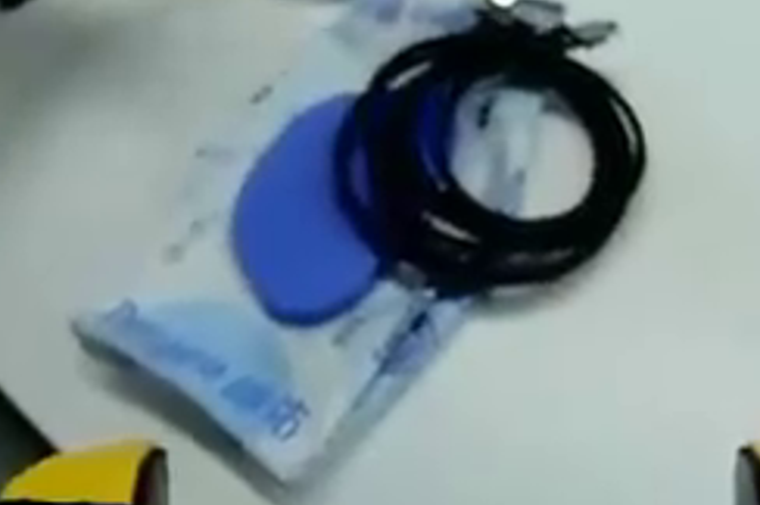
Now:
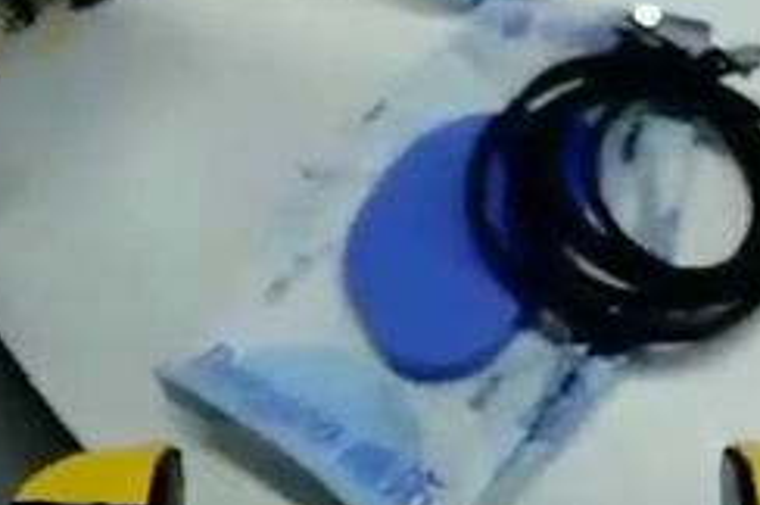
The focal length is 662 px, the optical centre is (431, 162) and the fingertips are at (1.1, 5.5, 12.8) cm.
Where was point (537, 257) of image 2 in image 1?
[394, 215]
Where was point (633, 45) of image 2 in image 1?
[489, 24]
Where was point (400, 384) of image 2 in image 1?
[275, 329]
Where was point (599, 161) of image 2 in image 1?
[453, 130]
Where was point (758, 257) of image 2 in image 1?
[597, 210]
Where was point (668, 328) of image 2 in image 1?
[508, 273]
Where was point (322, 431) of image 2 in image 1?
[208, 370]
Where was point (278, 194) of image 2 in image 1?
[177, 170]
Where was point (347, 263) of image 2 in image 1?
[234, 227]
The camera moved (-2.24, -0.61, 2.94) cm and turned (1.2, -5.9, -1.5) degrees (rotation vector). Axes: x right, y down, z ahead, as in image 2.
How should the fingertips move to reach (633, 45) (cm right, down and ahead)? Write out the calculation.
Same point in image 1: (489, 24)
Lens distortion: too large to triangulate
Depth ≈ 23.7 cm
Right of the camera ≈ 7.6 cm
Down from the camera ≈ -4.4 cm
From the fingertips = (right, down, depth) - fingertips = (7.6, -4.4, 23.7) - (1.1, 5.5, 12.8) = (6.5, -9.9, 10.9) cm
Would closing now pinch that exact spot? no
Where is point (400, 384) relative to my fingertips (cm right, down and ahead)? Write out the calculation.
Same point in image 1: (275, 329)
Lens distortion: too large to triangulate
Depth ≈ 18.7 cm
Right of the camera ≈ -0.9 cm
Down from the camera ≈ 6.6 cm
From the fingertips = (right, down, depth) - fingertips = (-0.9, 6.6, 18.7) - (1.1, 5.5, 12.8) = (-2.0, 1.1, 5.9) cm
Would closing now pinch that exact spot? no
